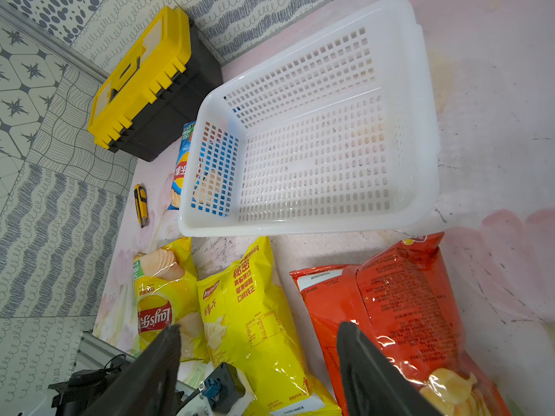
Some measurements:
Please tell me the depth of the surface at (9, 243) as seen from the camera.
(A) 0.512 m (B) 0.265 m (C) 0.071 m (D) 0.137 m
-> A
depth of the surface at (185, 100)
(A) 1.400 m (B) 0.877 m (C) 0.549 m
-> C
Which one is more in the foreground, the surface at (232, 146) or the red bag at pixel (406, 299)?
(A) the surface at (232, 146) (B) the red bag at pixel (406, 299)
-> B
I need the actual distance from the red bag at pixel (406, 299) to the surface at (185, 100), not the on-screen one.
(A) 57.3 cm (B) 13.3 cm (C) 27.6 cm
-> A
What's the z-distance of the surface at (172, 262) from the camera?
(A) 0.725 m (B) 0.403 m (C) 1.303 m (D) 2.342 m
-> B
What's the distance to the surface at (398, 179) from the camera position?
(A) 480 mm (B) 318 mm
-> B
